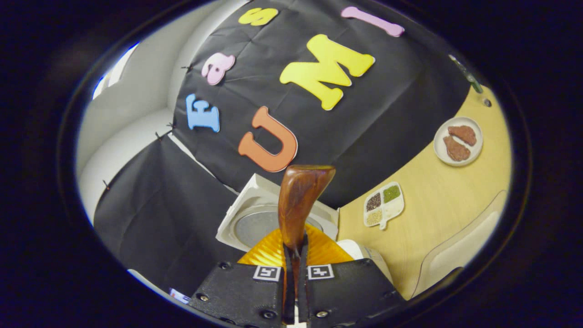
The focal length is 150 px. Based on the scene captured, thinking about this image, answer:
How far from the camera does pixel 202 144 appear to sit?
2.495 feet

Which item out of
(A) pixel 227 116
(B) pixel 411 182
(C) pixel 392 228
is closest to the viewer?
(C) pixel 392 228

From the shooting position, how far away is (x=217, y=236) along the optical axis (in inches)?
9.84

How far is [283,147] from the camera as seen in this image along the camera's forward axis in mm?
653

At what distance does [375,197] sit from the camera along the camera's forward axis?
48.5 centimetres

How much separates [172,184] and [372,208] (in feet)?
3.38

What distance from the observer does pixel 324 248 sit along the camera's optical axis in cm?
8.6

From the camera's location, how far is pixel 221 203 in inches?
29.23

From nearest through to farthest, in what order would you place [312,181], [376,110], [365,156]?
[312,181] → [376,110] → [365,156]

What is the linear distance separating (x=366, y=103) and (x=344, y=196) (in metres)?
0.47

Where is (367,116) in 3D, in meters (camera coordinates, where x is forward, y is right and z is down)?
(0.464, 0.287, -0.218)

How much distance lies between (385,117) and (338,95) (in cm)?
20.4

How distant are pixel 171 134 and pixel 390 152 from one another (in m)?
1.36

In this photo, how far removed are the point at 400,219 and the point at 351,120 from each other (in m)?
0.43

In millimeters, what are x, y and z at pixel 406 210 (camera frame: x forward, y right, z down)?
(315, 348, 148)

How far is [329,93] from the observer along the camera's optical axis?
479 millimetres

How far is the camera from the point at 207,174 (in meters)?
0.80

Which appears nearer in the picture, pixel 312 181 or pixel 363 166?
pixel 312 181

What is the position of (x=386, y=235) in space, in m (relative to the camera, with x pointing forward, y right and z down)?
(0.321, 0.285, 0.231)

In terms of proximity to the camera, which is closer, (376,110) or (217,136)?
(376,110)

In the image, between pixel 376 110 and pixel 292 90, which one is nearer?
pixel 376 110

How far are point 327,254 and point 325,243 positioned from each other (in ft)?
0.05

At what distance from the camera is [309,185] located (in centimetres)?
8.2
